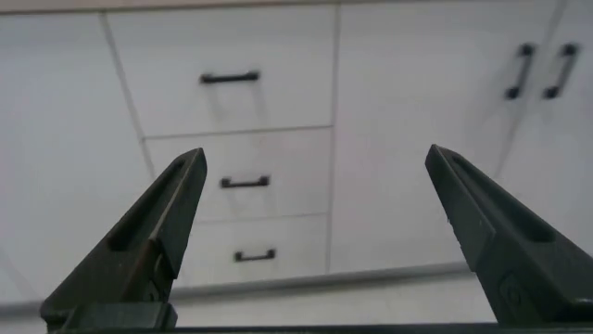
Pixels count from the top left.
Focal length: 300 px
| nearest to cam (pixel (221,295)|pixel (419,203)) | Pixel (419,203). |
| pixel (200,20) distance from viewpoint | 492 mm. |
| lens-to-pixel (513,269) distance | 78 mm. |
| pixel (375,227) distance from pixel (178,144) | 512 mm. |
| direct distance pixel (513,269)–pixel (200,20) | 539 mm. |
